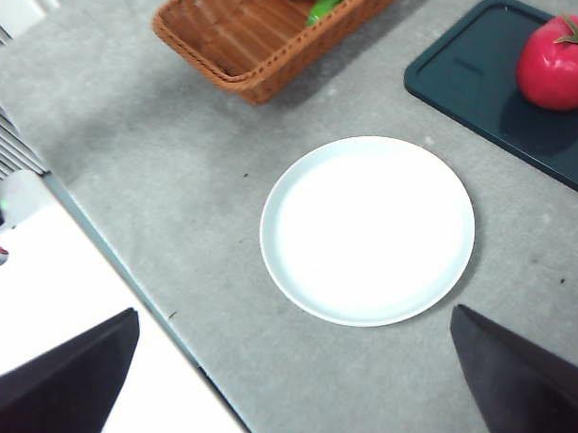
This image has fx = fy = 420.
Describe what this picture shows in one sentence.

A gripper's two dark fingers reach over a grey surface holding a round white plate, with a brown woven basket, a dark board with a red fruit or vegetable on it, and a flat white surface around the edges.

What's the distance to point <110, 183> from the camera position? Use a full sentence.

The distance between the lens and point <110, 183> is 489 millimeters.

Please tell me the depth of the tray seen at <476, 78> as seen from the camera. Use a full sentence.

The tray seen at <476, 78> is at a depth of 433 millimeters.

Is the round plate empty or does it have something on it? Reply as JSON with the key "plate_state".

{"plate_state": "empty"}

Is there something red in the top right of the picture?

Yes, a round red item.

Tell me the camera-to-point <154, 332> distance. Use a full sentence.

Point <154, 332> appears at a camera distance of 392 millimeters.

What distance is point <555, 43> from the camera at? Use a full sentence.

Point <555, 43> is at a depth of 350 millimeters.

